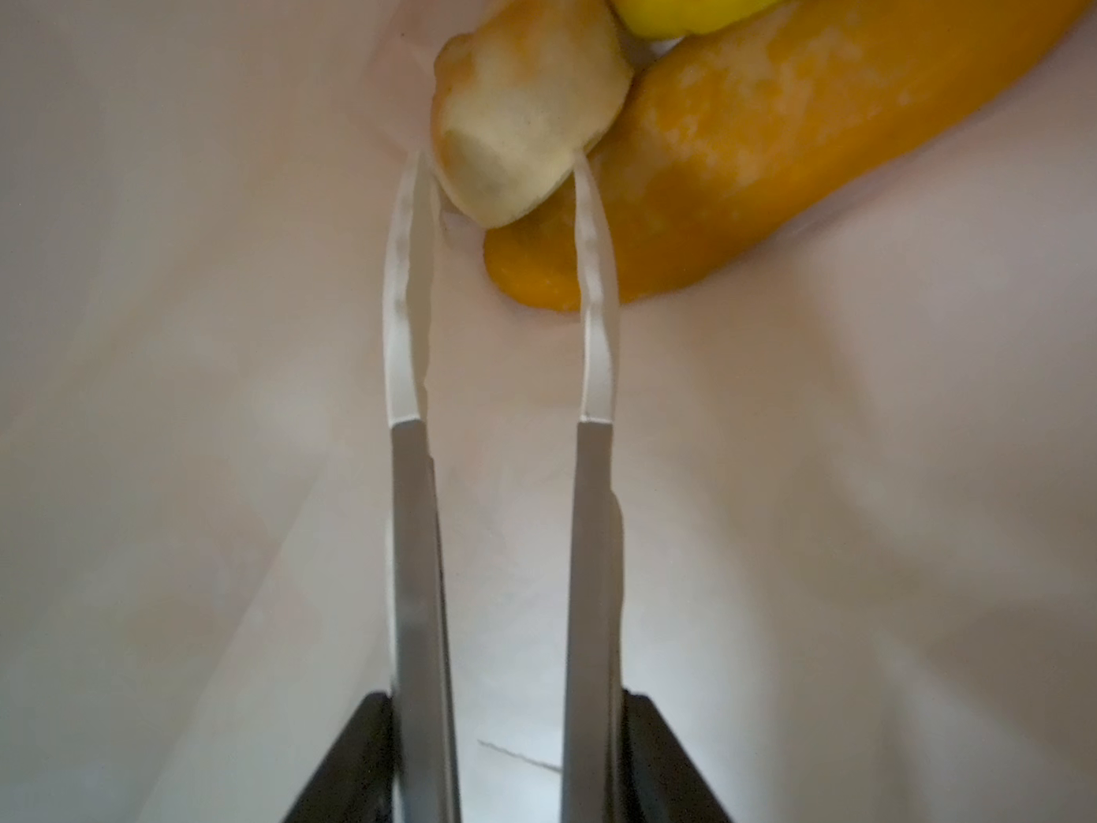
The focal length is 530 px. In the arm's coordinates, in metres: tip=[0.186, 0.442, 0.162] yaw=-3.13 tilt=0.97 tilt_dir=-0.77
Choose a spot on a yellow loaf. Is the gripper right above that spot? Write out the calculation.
Yellow loaf: pixel (785, 102)
Where the gripper would land: (505, 724)
Error right in the image ≈ 0.034 m
Error up in the image ≈ 0.137 m
Image right, in the arm's axes = (cos(yaw), sin(yaw)) = (cos(-3.13), sin(-3.13)) = (-1.000, -0.012)
Image up, in the arm's axes = (-sin(yaw), cos(yaw)) = (0.012, -1.000)
Move = error right × image right + error up × image up = 0.034 × (-1.000, -0.012) + 0.137 × (0.012, -1.000) = (-0.032, -0.137) m
Target = tip + move = (0.186, 0.442) + (-0.032, -0.137) = (0.154, 0.305) m
Distance to move = √((-0.032)² + (-0.137)²) = 0.141 m
Lined up (within 0.02 m)? 0.141 ≥ 0.02, so no
